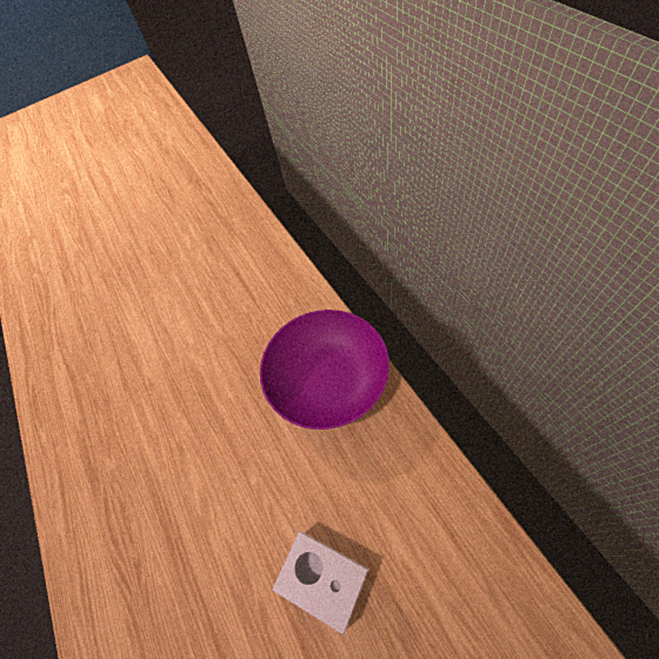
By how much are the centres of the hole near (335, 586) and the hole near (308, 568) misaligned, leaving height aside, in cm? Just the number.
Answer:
3.3
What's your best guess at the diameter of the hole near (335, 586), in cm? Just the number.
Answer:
1.1
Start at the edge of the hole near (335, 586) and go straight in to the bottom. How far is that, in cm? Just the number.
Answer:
0.6
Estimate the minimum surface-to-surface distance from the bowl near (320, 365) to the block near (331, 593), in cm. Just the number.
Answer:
11.3
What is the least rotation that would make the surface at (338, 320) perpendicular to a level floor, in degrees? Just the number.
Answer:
36
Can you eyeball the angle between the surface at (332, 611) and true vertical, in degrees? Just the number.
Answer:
90
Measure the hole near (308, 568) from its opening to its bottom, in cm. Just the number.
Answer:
2.4
